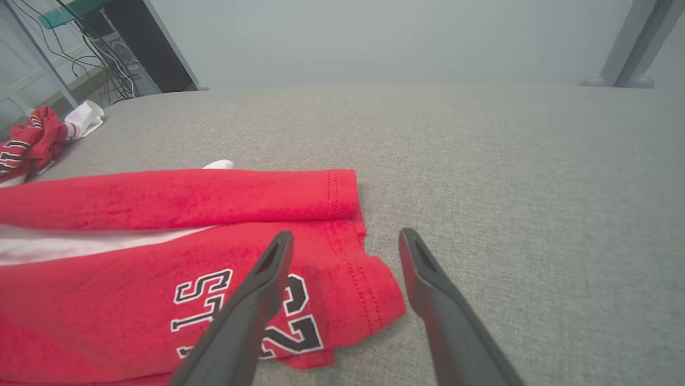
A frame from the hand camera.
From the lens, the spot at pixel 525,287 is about one hundred twenty-five millimetres away.
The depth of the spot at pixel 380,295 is one hundred nineteen millimetres.
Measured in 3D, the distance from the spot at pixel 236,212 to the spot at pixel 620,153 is two hundred fifty-two millimetres.
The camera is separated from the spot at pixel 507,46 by four hundred thirty-eight millimetres.
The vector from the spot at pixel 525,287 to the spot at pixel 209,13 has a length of seven hundred sixty-three millimetres.
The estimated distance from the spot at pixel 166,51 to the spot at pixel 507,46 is one thousand four hundred eighty-two millimetres.
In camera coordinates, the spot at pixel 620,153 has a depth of one hundred sixty-six millimetres.
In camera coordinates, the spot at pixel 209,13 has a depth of five hundred seventy-three millimetres.
